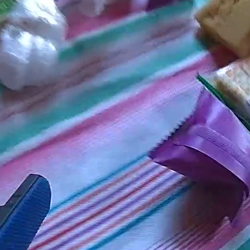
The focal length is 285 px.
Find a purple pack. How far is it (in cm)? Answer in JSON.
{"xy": [211, 151], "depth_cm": 14.3}
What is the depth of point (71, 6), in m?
0.233
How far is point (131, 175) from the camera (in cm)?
16.0
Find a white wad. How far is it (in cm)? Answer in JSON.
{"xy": [29, 42], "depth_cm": 16.8}
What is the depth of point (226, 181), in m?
0.147
